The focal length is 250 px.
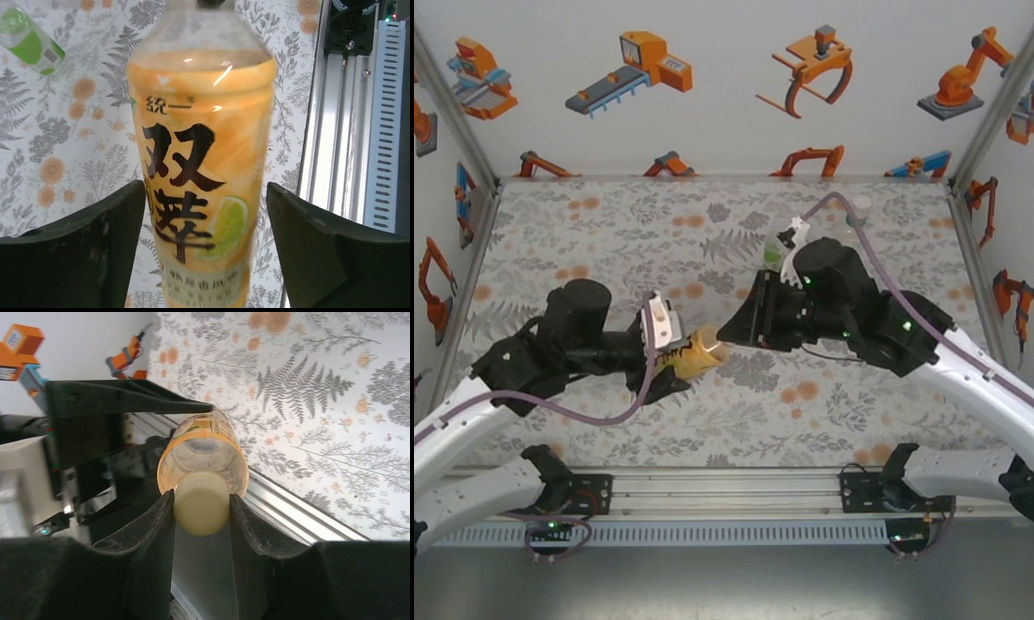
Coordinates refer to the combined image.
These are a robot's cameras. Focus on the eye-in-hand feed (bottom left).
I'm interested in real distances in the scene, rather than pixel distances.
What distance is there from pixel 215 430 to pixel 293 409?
281 mm

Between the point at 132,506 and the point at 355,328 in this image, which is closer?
the point at 132,506

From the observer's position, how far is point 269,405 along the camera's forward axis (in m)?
0.438

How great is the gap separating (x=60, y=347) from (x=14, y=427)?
469 mm

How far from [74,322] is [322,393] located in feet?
1.872

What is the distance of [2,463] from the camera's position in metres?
0.151

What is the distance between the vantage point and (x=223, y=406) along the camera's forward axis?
51.3 centimetres

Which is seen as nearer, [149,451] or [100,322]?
[149,451]

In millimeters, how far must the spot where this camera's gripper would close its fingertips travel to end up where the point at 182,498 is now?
23

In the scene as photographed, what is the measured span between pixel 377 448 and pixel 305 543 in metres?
0.193

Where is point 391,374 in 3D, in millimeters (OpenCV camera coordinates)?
(229, -113, 309)

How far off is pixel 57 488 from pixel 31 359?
52.3 cm

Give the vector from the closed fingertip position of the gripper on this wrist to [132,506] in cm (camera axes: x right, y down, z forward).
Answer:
(-6.2, 1.7, 7.0)

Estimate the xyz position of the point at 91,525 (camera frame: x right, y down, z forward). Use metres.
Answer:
(-0.090, 0.047, 0.196)

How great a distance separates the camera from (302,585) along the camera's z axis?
47 mm

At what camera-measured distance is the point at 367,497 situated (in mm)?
349

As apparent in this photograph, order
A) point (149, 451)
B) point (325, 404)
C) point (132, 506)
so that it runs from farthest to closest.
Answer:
point (325, 404) → point (149, 451) → point (132, 506)

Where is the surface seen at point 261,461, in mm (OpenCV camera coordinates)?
(102, -6, 469)

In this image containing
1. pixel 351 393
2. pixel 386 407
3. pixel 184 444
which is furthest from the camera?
pixel 351 393

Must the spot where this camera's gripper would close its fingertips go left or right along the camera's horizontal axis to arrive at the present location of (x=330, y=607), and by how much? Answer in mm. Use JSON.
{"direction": "right", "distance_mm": 20}

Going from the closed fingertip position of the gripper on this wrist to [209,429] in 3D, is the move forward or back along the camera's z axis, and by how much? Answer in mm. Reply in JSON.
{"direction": "forward", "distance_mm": 23}

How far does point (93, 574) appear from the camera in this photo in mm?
46

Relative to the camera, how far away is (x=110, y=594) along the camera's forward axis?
0.054 meters

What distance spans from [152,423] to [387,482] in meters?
0.559

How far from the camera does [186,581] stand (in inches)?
28.23

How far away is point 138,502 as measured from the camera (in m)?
0.222

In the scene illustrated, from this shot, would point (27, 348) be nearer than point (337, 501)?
No
